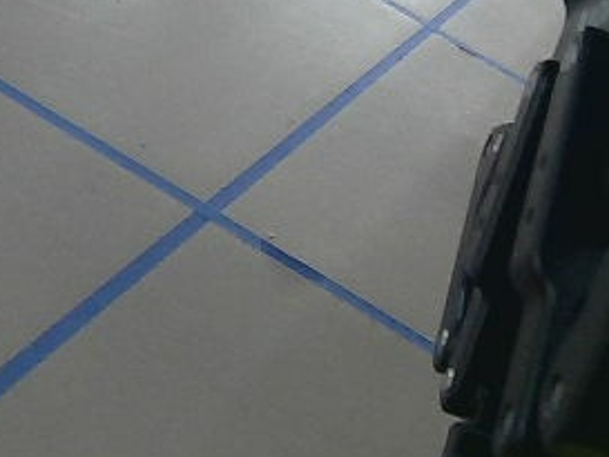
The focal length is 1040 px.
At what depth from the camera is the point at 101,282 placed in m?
0.53

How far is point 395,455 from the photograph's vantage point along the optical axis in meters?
0.51

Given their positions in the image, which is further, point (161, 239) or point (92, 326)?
point (161, 239)

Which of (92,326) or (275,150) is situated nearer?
(92,326)

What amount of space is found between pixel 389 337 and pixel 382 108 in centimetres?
25.5

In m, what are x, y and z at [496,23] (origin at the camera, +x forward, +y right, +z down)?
(0.999, 0.187, -0.202)

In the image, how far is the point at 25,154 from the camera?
0.59 meters

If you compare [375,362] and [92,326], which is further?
[375,362]

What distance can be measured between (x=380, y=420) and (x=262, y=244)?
133 mm

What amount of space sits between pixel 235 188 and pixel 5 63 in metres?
0.15

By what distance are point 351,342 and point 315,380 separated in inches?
1.59

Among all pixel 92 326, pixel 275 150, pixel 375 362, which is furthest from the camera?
pixel 275 150

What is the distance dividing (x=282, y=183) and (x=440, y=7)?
0.39m

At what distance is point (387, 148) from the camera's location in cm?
73.8

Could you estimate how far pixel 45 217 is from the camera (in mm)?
558

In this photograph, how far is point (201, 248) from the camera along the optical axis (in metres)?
0.58

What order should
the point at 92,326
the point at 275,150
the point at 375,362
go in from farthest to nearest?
the point at 275,150
the point at 375,362
the point at 92,326

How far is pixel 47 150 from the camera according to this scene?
601 millimetres

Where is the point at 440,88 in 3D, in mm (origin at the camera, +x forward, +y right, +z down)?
(843, 111, -116)

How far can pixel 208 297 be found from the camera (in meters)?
0.55

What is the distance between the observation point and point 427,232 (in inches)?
26.41

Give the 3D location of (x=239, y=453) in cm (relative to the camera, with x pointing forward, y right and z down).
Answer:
(48.0, -2.8, 10.2)
